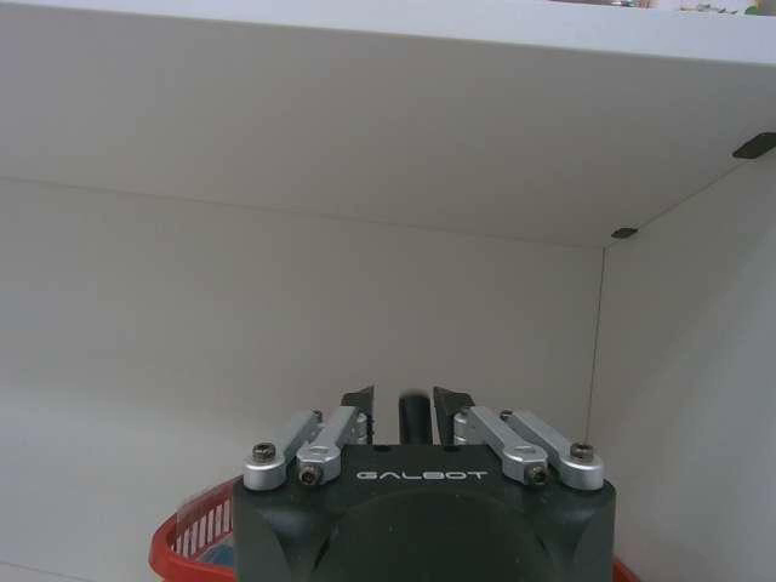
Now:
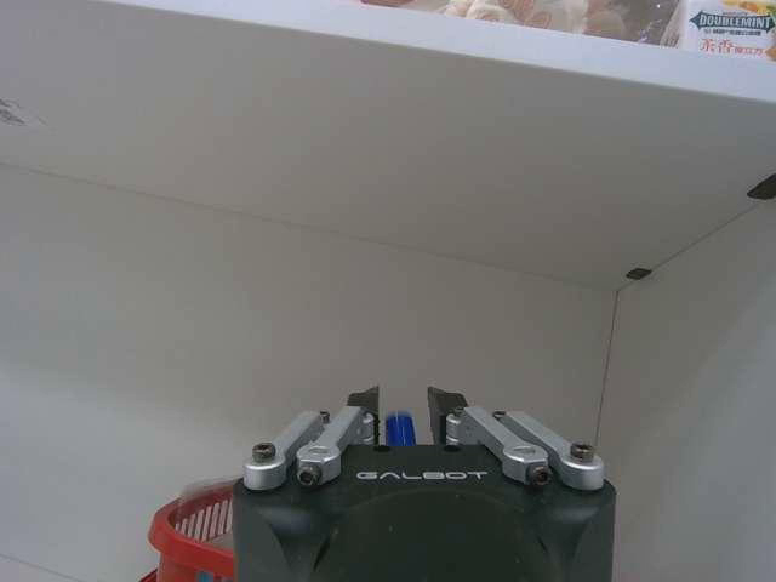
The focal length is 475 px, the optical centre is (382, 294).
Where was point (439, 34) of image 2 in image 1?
[388, 25]
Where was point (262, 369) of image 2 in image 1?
[256, 370]
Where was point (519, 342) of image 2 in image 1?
[511, 313]
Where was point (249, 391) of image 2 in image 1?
[246, 394]
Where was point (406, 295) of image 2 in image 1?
[392, 278]
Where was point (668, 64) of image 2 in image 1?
[642, 34]
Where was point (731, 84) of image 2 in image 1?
[712, 49]
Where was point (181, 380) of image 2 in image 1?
[176, 391]
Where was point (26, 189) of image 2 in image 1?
out of view
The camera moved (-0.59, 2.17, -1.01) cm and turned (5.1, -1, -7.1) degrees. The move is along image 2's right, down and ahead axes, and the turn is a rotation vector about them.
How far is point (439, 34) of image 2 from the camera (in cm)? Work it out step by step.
Same point in image 1: (388, 25)
Lens distortion: small
With the camera's turn undone = (388, 25) rotated by (-5.1, 1, 7.1) degrees = (425, 81)
Shift in y = 81 - 34 = 47 px
Pixels from centre = 81 - 294 = -213 px
Depth = (focal length * move down - pixels from centre * move ahead) / shift = (475 * 2.17 - (-213) * (-1.01)) / 47 = (1030.75 - 215.13) / 47 = 815.62 / 47 = 17.4 cm
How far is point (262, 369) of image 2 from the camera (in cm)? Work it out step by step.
Same point in image 1: (256, 370)
Lens distortion: small
With the camera's turn undone = (256, 370) rotated by (-5.1, 1, 7.1) degrees = (252, 398)
Shift in y = 398 - 369 = 29 px
Pixels from centre = 398 - 294 = 104 px
Depth = (focal length * move down - pixels from centre * move ahead) / shift = (475 * 2.17 - 104 * (-1.01)) / 29 = (1030.75 - (-105.04)) / 29 = 1135.79 / 29 = 39.2 cm
